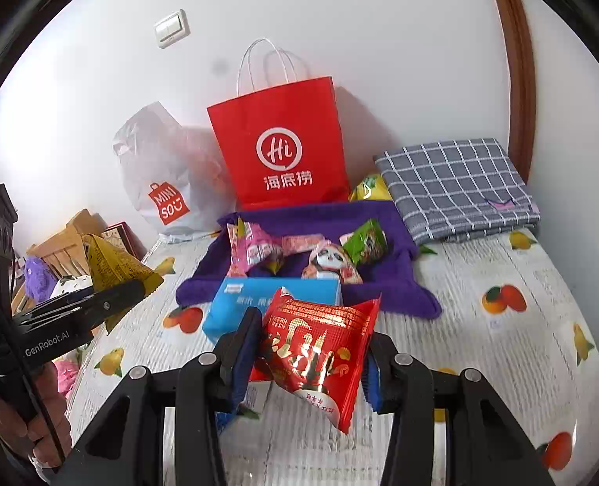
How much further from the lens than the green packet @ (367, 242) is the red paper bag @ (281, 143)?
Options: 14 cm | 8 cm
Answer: 8 cm
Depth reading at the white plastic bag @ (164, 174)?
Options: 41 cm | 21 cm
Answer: 41 cm
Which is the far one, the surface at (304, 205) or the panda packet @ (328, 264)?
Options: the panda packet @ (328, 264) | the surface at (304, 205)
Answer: the surface at (304, 205)
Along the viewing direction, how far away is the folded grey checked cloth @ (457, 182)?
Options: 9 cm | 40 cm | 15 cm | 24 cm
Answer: 40 cm
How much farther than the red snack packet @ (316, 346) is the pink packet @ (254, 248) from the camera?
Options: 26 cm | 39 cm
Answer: 26 cm
